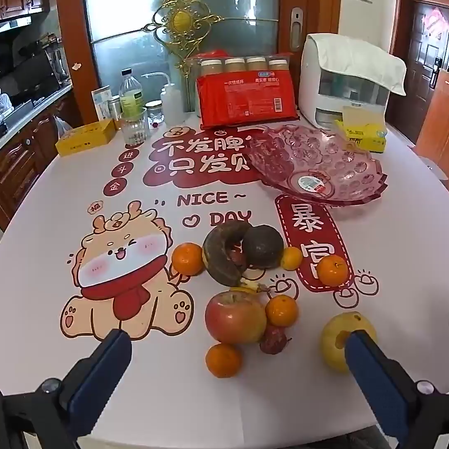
Of the two sideways gaps around the yellow box at 92,135, is the gap to the left border the smaller one?
(1) yes (2) no
(1) yes
Scanning this photo from top to bottom, which do you reach first, the red apple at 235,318 or the dark round fruit at 262,245?
(1) the red apple (2) the dark round fruit
(2) the dark round fruit
